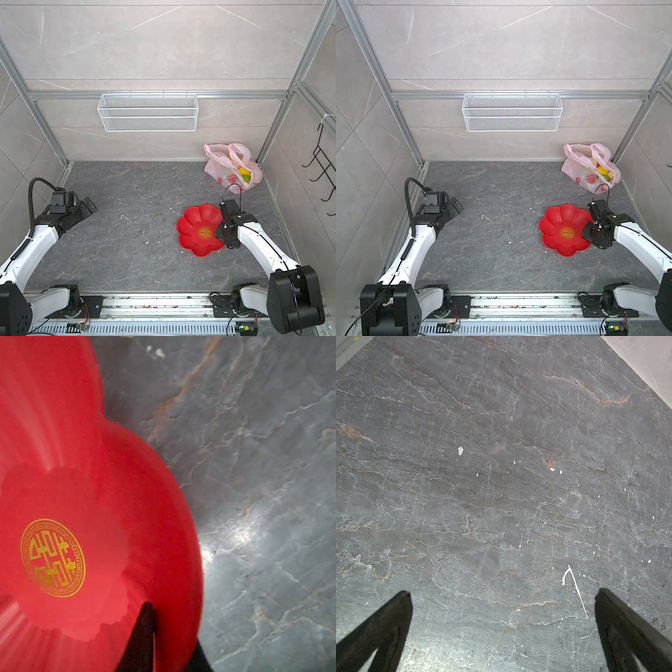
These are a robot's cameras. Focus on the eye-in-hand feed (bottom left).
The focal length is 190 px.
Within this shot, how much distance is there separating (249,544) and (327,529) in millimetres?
56

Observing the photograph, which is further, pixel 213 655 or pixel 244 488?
pixel 213 655

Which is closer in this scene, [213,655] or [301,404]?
[301,404]

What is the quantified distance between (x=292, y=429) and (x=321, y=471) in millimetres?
34

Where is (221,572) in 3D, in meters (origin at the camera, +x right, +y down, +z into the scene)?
(0.042, 0.050, 0.148)

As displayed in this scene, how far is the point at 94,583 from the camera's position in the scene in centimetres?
14.0

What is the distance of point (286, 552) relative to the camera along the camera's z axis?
141 mm

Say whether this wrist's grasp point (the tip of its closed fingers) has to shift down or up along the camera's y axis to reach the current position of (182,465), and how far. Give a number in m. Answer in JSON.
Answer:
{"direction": "up", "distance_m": 0.076}

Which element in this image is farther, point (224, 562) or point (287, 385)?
point (224, 562)

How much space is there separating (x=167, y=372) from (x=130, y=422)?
0.04m

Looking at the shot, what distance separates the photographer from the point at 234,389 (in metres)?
0.12

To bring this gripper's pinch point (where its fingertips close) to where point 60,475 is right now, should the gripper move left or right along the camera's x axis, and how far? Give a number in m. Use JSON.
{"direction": "left", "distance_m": 0.076}

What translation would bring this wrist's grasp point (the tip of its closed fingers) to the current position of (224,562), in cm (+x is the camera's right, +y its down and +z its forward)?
(4.5, -0.8, 5.1)

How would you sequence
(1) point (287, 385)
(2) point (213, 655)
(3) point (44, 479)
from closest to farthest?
(1) point (287, 385), (3) point (44, 479), (2) point (213, 655)

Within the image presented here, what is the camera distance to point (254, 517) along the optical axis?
0.14 m

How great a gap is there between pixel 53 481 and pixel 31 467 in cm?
2.1

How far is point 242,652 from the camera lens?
6.35 inches

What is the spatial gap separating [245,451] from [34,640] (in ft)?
0.69

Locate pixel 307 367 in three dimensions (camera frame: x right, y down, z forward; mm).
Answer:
(86, -79, 117)

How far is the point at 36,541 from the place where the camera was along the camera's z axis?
5.91 inches

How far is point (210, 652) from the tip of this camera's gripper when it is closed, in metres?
0.11

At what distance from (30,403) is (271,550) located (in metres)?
0.19

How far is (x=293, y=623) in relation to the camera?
153 millimetres

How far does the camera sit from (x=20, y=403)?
0.12 m

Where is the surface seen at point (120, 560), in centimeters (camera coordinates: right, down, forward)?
(-3.3, 3.6, 12.8)

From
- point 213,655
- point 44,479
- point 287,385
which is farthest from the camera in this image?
point 213,655

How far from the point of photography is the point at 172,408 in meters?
0.13
